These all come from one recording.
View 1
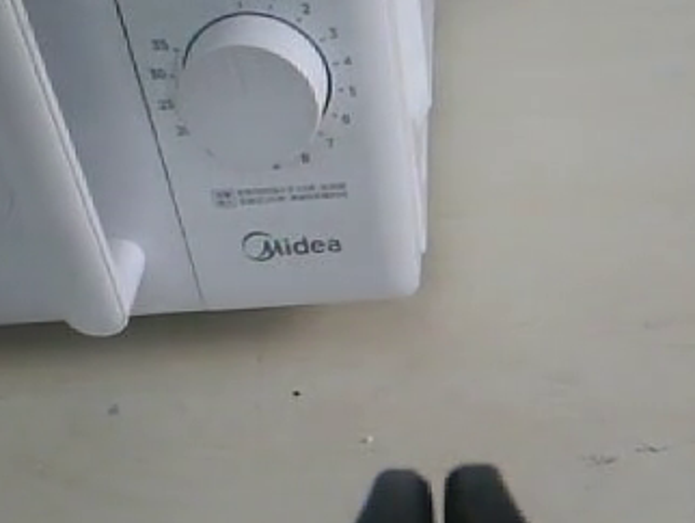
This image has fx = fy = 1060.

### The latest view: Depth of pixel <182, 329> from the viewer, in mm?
Approx. 435 mm.

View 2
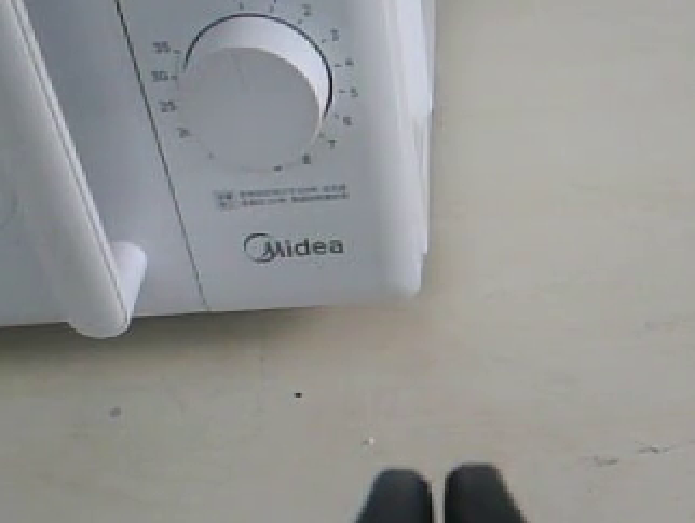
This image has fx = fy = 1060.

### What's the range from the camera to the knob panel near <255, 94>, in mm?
Approx. 331 mm.

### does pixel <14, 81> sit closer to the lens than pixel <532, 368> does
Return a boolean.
True

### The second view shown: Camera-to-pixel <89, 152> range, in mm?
Approx. 367 mm.

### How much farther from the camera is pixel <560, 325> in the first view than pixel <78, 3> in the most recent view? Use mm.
72 mm.

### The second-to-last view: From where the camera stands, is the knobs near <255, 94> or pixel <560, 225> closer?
The knobs near <255, 94>.

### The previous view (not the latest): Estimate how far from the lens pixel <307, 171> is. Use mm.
Approx. 361 mm.

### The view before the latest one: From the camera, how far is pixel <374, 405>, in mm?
Approx. 384 mm.

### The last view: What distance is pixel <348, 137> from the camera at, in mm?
Approx. 351 mm.

